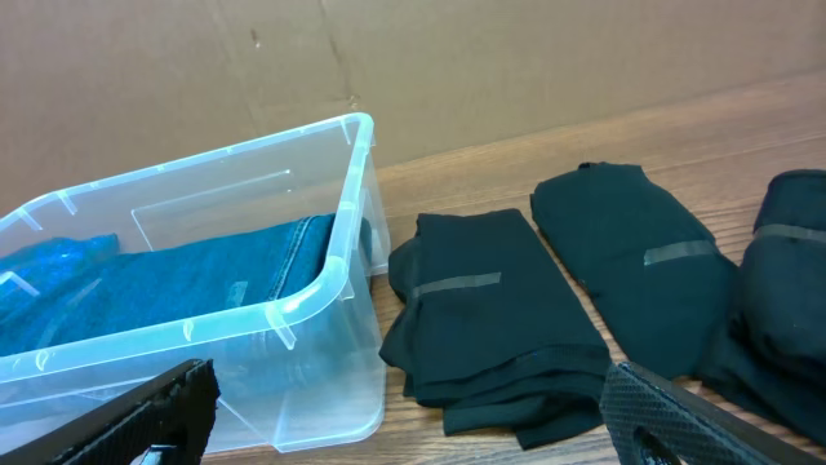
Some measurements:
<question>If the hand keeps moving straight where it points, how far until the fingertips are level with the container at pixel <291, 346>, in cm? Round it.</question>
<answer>approximately 9 centimeters</answer>
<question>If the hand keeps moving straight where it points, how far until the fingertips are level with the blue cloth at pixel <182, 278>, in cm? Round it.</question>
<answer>approximately 23 centimeters</answer>
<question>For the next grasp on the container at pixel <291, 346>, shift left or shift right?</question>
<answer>left</answer>
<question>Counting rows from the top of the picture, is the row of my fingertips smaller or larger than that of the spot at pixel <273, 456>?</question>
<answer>smaller</answer>
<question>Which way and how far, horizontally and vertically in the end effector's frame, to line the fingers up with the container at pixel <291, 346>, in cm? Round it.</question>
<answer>left: 6 centimeters, down: 6 centimeters</answer>
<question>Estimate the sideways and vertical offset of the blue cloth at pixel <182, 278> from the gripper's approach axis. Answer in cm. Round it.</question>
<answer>left: 19 centimeters, down: 11 centimeters</answer>
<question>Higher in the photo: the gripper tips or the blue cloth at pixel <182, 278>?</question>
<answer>the blue cloth at pixel <182, 278></answer>
